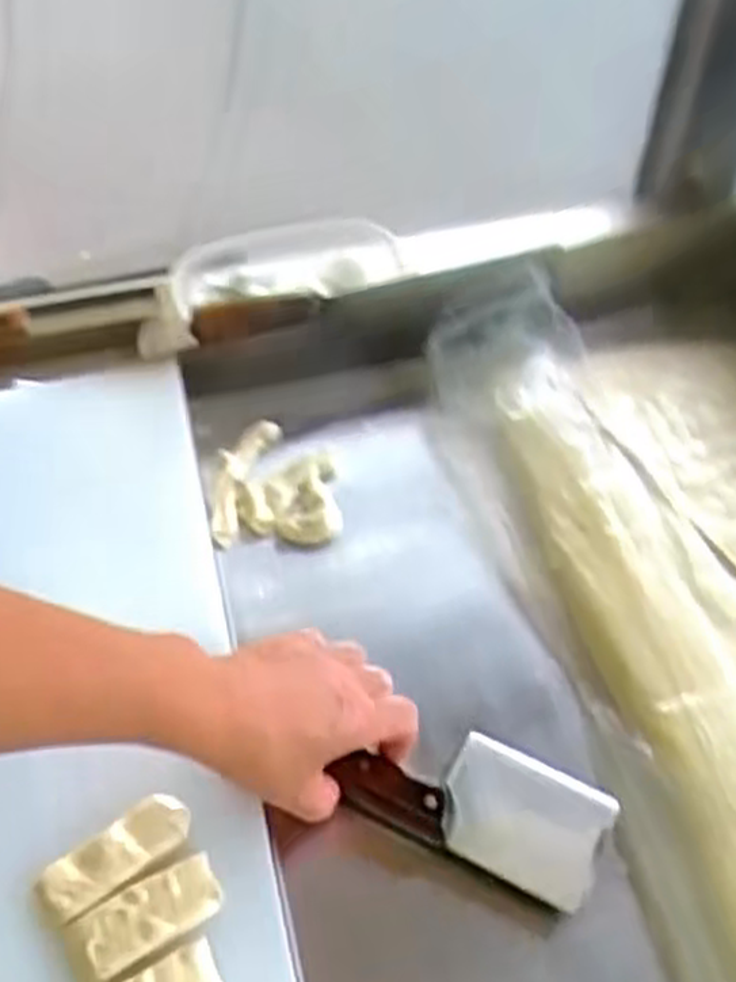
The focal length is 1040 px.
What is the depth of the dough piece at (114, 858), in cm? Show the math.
Edges: (45, 905), (187, 807)
Physical span ≈ 9.4 cm
Apparent span = √((187 - 45)² + (905 - 807)²) = 173 px
Depth = focal length × physical span / apparent span = 1040 × 9.4 / 173 = 56.5 cm
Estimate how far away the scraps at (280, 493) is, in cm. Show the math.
Edges: (210, 508), (341, 509)
Physical span ≈ 9.5 cm
Apparent span = √((341 - 210)² + (509 - 508)²) = 131 px
Depth = focal length × physical span / apparent span = 1040 × 9.5 / 131 = 75.4 cm
